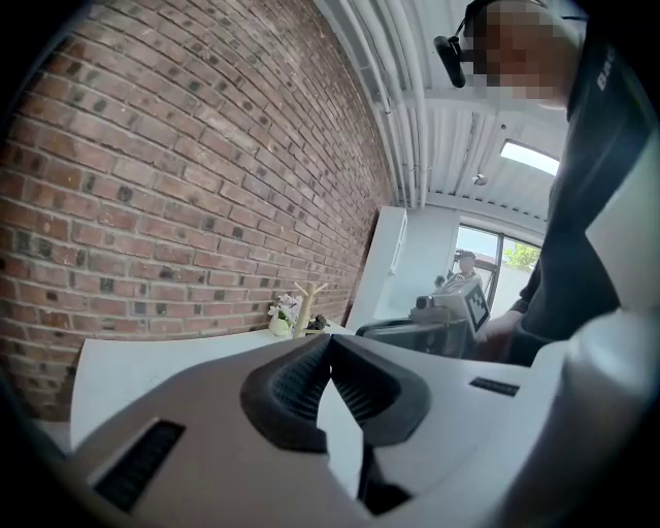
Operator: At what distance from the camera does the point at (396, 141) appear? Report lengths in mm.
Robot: 1362 millimetres
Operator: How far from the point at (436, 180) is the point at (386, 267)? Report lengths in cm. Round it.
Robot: 203 centimetres
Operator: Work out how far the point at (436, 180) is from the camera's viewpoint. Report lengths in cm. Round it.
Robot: 220 centimetres
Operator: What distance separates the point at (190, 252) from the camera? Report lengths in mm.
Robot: 377 millimetres
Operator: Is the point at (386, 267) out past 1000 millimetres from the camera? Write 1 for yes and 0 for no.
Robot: 1
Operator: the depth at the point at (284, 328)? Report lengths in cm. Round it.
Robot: 67 centimetres
